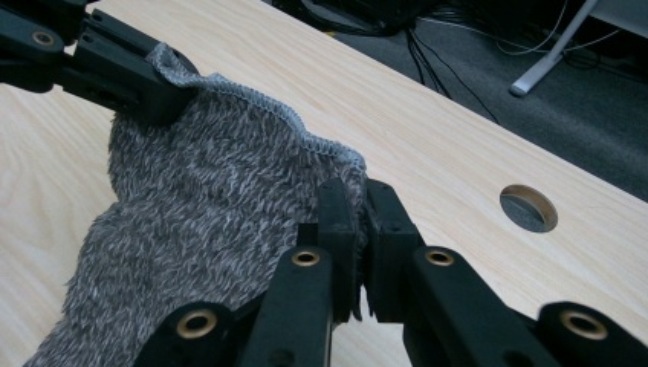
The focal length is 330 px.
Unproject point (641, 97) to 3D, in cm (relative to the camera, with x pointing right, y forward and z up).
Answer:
(148.7, 154.8, 40.3)

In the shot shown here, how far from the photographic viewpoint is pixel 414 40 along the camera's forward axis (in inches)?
65.00

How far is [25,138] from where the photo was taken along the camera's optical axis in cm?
28.4

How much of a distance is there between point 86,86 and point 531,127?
1.555m

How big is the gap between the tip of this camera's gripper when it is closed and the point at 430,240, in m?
0.170

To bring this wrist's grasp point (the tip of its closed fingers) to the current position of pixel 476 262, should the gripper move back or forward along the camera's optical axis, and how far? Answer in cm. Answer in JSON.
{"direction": "forward", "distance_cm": 14.0}

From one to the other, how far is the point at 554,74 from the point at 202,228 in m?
1.957

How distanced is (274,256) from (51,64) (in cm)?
9.5

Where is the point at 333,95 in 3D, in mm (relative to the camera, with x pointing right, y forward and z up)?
(11, 355, 93)

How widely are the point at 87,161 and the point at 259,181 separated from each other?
0.825ft

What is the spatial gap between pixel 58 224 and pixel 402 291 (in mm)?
268

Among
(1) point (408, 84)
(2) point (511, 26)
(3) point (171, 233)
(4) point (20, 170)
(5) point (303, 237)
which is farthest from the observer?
(2) point (511, 26)

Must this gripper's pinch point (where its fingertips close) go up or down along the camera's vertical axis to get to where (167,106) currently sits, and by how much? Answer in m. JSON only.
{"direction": "up", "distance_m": 0.034}

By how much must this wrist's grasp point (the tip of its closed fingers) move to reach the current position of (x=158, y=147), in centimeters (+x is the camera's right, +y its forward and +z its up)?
(-6.9, 0.8, 2.0)

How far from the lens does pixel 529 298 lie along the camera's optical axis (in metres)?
0.239

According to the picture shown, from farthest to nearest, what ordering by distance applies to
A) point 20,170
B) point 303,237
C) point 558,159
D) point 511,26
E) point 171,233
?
point 511,26
point 558,159
point 20,170
point 171,233
point 303,237

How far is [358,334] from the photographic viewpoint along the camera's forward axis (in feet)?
0.702

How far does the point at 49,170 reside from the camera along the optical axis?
267 mm

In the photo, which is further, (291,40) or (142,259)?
(291,40)

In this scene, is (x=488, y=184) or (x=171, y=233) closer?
(x=171, y=233)

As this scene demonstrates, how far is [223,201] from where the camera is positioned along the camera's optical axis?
102 millimetres

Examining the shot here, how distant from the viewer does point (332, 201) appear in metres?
0.085

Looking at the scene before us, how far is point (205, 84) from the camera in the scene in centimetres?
10.9

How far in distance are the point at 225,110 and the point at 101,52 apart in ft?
0.159

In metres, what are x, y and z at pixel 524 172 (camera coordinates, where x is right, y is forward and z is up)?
(0.191, 0.314, 0.011)

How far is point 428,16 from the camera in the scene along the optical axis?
5.957 feet

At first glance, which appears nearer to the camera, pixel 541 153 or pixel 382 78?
pixel 541 153
